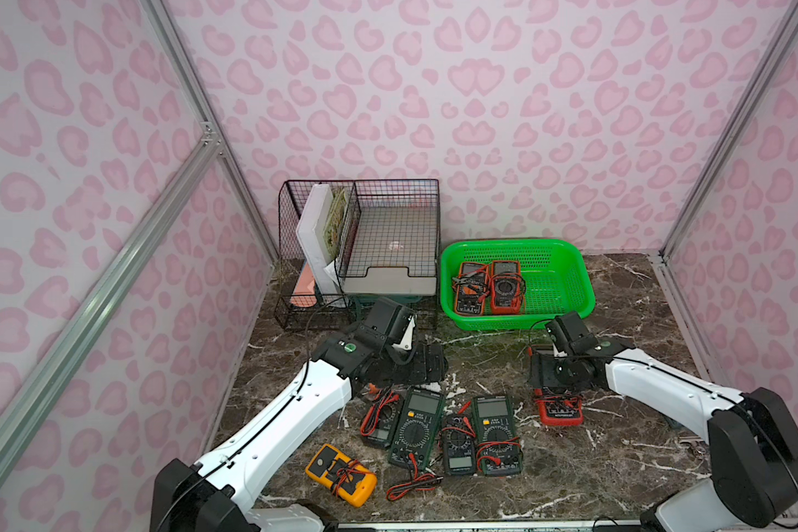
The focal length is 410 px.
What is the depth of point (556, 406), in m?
0.848
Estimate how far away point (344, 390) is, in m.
0.526
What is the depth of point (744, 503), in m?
0.453
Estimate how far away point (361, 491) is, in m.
0.782
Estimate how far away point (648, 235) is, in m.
1.228
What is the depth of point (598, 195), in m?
1.123
